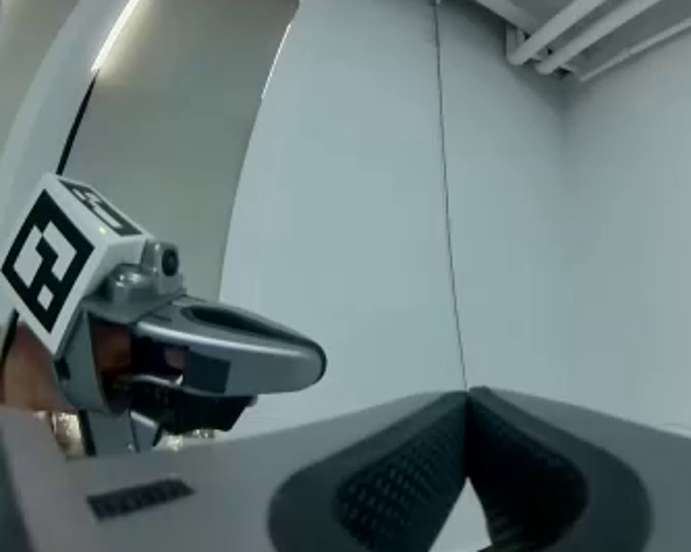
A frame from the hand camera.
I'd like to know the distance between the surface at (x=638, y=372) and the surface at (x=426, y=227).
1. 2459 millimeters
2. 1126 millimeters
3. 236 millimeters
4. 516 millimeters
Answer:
2
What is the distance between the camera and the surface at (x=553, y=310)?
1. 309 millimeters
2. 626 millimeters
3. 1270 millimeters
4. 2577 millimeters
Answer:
3
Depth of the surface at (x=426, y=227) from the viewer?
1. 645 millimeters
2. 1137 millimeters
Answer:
2
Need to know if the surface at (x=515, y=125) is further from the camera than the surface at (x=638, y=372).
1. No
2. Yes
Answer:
2
